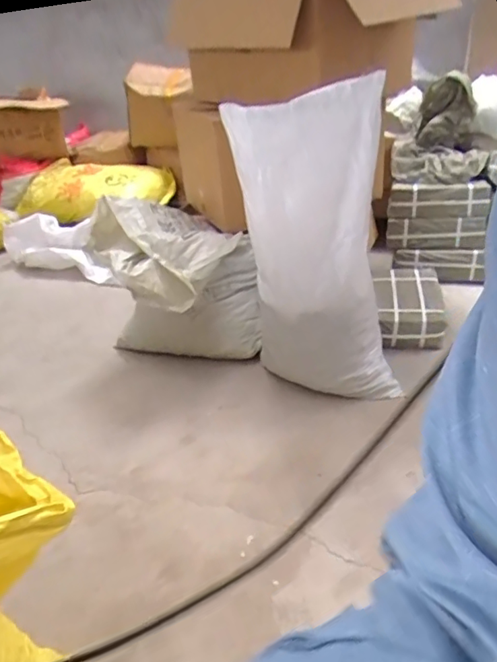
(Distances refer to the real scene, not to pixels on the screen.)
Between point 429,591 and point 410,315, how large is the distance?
5.243 feet

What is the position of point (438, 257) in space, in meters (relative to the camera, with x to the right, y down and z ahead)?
(0.758, -0.295, 2.089)

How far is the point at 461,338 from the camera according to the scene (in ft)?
0.920

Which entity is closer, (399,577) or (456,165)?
(399,577)

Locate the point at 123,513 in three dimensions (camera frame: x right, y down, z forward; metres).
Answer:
(-0.306, 0.448, 1.281)

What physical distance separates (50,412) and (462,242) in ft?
5.478

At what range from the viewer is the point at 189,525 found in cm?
125.8

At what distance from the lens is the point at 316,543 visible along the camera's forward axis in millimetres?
1166

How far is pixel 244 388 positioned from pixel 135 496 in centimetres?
49.3

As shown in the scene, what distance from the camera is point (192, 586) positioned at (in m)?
1.168

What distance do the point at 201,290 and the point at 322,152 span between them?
0.593 m

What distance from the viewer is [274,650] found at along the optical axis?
0.240m

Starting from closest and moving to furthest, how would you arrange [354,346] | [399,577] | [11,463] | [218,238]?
1. [399,577]
2. [11,463]
3. [354,346]
4. [218,238]

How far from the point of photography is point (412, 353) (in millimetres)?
1707

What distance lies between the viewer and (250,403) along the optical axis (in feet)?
5.265

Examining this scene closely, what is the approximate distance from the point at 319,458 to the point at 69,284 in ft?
5.204

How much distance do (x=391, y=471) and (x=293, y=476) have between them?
24.8 centimetres

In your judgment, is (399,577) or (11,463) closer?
(399,577)

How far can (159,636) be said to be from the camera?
1039 mm

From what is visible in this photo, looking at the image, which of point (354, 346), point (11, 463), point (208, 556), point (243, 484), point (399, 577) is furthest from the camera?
point (354, 346)

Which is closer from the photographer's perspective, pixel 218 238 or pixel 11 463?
pixel 11 463

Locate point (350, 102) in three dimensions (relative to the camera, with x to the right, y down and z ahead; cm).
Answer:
(24.6, -55.2, 126.2)

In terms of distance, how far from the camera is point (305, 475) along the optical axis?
1.346 m
